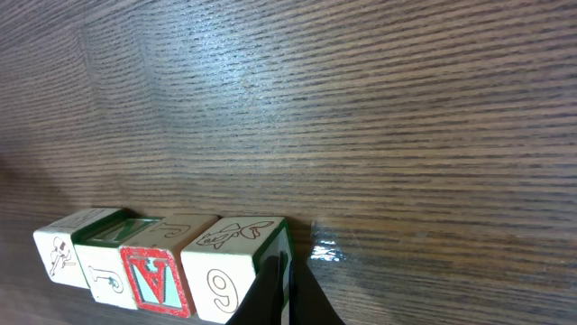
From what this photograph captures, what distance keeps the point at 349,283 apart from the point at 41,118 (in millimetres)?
178

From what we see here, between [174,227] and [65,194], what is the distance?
0.308 feet

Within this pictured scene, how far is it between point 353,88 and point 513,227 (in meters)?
0.064

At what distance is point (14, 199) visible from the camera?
0.189 meters

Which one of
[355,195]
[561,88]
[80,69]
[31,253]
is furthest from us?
[31,253]

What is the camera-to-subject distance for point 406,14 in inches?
3.27

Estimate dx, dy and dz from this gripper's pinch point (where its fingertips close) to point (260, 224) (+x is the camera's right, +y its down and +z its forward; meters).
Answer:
(-0.010, -0.011, 0.018)

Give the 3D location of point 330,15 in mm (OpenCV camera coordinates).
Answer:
(14, -46, 91)

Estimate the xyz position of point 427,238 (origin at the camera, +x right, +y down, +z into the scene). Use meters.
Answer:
(0.047, 0.026, 0.097)

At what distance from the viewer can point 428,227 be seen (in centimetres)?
9.6

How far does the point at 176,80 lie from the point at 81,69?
56 mm

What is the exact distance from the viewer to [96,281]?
12.7cm

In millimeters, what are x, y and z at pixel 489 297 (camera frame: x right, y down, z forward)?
(66, 44, 94)

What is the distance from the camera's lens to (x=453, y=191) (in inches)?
3.54

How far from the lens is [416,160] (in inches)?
3.61

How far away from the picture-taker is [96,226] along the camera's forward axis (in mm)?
136

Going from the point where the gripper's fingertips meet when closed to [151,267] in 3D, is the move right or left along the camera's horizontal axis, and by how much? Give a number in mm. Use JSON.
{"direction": "left", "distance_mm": 50}

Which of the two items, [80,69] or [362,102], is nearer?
[362,102]

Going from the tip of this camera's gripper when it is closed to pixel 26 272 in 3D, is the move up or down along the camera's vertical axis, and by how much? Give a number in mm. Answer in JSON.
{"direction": "down", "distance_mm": 45}

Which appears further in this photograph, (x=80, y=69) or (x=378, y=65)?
(x=80, y=69)

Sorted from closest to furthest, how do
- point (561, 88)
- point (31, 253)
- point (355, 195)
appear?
point (561, 88) < point (355, 195) < point (31, 253)

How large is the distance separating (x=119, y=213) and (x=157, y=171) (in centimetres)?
3.5

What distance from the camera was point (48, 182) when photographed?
0.561 ft

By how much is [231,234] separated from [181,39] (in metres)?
0.077

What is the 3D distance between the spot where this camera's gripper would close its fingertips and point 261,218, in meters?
0.027

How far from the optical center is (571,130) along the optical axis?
7.6 centimetres

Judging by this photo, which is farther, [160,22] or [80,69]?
[80,69]
